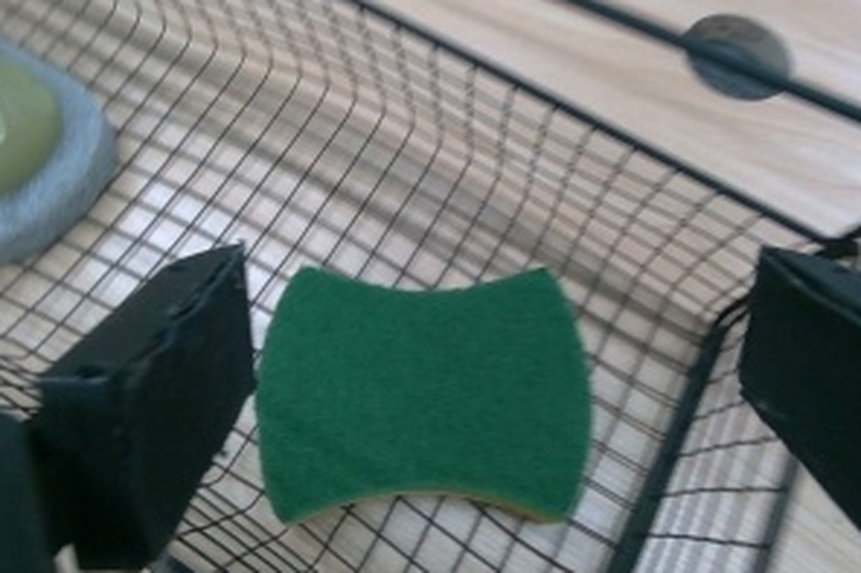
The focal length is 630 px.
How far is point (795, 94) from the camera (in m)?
0.125
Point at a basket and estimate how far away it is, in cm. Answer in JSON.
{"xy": [330, 143], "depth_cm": 25.4}
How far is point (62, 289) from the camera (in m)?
0.223
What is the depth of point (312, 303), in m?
0.214
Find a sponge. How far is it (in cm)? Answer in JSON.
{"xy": [426, 391], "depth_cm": 20.3}
